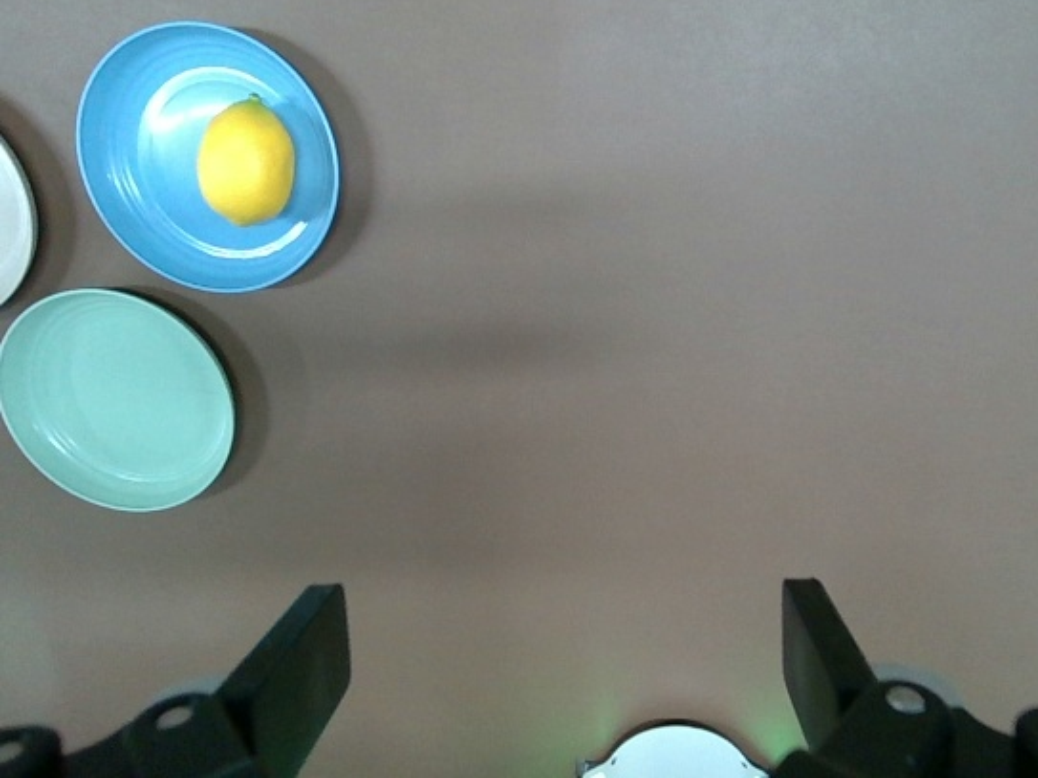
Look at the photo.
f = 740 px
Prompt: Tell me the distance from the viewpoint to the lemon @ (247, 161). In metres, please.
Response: 0.507 m

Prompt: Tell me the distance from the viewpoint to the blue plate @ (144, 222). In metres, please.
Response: 0.571 m

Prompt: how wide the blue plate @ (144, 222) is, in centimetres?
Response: 20.1 cm

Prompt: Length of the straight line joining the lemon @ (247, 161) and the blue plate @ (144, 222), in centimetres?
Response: 13.5 cm

